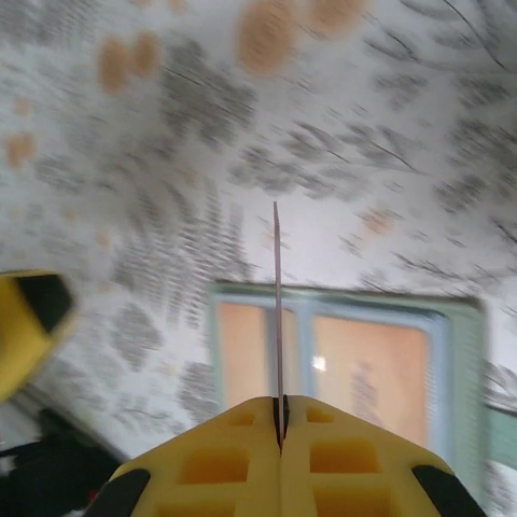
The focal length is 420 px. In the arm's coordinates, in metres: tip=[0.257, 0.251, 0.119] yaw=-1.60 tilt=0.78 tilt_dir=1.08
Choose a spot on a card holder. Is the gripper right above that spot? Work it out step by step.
Card holder: pixel (460, 367)
Spot straight below the gripper: (449, 319)
Offset right in the picture: about 0.006 m
Offset up in the picture: about -0.019 m
Picture right, in the arm's axes = (cos(yaw), sin(yaw)) = (cos(-1.60), sin(-1.60)) = (-0.029, -1.000)
Picture up, in the arm's axes = (-sin(yaw), cos(yaw)) = (1.000, -0.029)
Move = offset right * picture right + offset up * picture up = 0.006 * (-0.029, -1.000) + (-0.019) * (1.000, -0.029) = (-0.019, -0.005) m
Target = tip + move = (0.257, 0.251) + (-0.019, -0.005) = (0.238, 0.246) m
Length of the move = sqrt((-0.019)^2 + (-0.005)^2) = 0.01965 m
Lined up (within 0.02 m)? 0.01965 < 0.02, so yes
